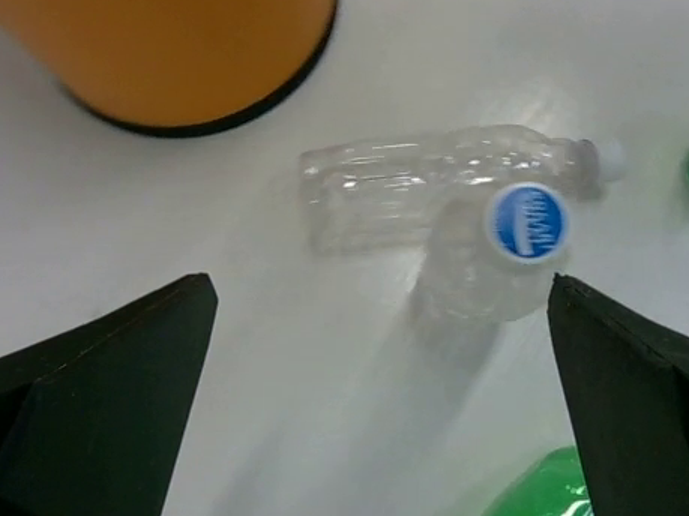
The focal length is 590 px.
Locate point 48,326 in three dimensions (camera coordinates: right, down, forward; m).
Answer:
(-0.198, 0.045, 0.420)

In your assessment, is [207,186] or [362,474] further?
[207,186]

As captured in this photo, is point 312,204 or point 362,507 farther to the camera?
point 312,204

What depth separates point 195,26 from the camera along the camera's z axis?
32.4cm

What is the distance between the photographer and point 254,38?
1.189ft

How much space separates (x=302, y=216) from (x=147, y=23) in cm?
16.0

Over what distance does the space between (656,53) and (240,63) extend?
0.305m

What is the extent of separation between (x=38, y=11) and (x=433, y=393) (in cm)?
30.9

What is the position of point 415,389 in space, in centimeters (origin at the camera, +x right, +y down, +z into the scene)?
(4.7, 8.5, 38.6)

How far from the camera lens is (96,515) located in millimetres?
102

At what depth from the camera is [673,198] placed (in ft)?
1.283

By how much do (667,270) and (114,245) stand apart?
38.2 cm

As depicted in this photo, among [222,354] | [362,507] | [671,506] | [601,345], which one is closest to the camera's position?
[671,506]

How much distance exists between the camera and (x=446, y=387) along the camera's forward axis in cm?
38.4

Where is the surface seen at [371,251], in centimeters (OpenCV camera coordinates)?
(1.9, -0.5, 40.6)

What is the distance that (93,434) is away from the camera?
0.101 metres

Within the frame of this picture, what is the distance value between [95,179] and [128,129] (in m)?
0.043

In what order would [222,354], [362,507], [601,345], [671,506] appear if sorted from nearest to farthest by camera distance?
[671,506]
[601,345]
[362,507]
[222,354]

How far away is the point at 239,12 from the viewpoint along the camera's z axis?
1.099 feet

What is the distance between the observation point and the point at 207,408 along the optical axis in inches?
15.65

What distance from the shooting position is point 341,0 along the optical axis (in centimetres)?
44.7

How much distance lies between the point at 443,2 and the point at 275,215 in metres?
0.210

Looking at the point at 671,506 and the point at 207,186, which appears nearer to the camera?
the point at 671,506
